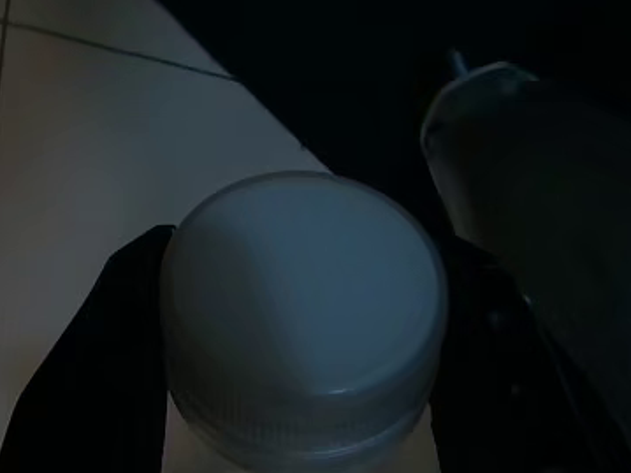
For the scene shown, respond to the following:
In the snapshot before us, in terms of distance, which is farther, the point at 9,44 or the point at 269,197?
the point at 9,44

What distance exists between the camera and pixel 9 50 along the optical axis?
44.3cm

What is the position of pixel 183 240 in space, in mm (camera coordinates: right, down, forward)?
(-17, 0, 89)

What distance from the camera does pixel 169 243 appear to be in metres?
0.090

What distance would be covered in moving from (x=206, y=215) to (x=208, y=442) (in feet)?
0.092

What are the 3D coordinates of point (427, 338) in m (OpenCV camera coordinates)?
(0.013, 0.011, 0.084)

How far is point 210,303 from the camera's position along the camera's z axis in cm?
8.3

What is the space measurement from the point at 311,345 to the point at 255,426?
1.1cm

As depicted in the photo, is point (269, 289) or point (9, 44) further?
point (9, 44)

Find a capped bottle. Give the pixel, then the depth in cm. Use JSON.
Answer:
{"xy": [301, 324], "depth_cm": 8.1}

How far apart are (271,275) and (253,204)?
1.2cm

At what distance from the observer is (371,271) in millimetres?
87

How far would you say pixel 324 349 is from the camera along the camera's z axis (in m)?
0.080

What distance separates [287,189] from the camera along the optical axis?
0.095 metres

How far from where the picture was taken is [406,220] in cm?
9.4

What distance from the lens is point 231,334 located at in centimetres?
8.1

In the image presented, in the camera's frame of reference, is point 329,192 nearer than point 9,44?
Yes
